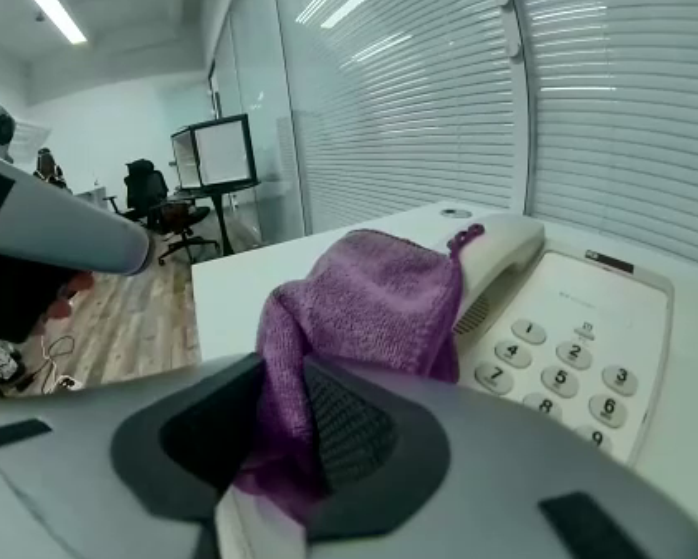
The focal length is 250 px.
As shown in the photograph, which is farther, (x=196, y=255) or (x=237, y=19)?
(x=196, y=255)

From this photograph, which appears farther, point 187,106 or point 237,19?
point 187,106

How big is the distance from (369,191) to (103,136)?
4352mm

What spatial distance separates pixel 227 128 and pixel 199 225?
7.156 feet

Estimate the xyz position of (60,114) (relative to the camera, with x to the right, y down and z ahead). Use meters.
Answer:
(-4.256, -2.340, 1.583)

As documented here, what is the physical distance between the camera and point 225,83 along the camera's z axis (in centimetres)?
200.1

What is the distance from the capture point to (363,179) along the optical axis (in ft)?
2.923

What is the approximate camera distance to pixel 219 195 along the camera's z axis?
5.803 feet

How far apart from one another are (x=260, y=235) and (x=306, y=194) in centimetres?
133.2

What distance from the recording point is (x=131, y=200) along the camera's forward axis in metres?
2.585

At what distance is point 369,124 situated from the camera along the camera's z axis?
29.64 inches

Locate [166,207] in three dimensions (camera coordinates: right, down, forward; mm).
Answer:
(-1659, -618, 1809)

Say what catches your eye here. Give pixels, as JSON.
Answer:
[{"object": "telephone", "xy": [559, 336]}, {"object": "cloth", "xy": [374, 295]}]

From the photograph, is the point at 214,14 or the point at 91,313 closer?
the point at 91,313

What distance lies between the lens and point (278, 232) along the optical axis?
1914mm

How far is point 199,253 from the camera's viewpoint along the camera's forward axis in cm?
231.8

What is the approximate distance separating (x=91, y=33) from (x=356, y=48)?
4.654m

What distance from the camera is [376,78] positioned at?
2.111 feet
